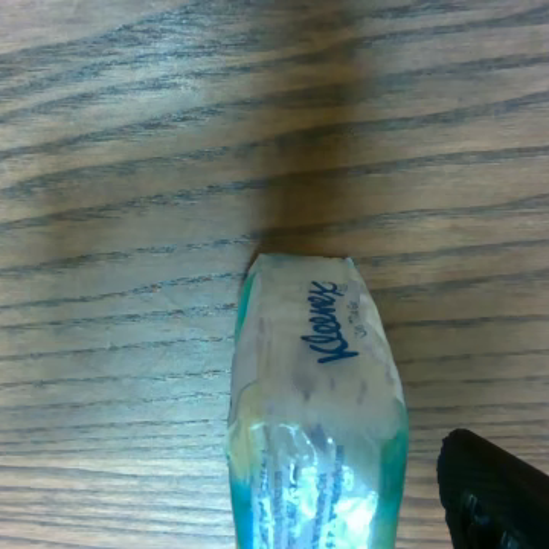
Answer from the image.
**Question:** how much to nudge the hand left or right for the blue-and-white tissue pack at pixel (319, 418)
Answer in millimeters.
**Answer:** Probably 15mm to the right.

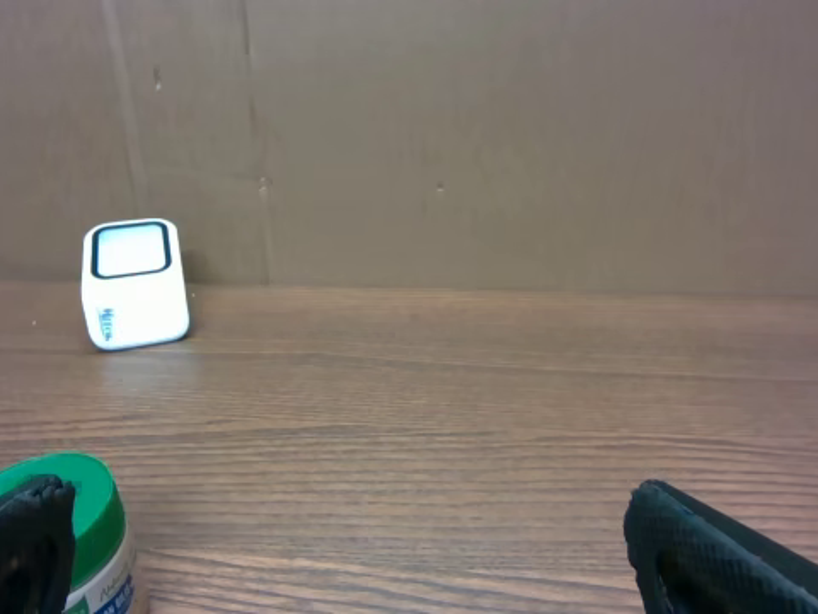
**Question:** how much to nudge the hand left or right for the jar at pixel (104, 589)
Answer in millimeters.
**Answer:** Probably 109mm to the left.

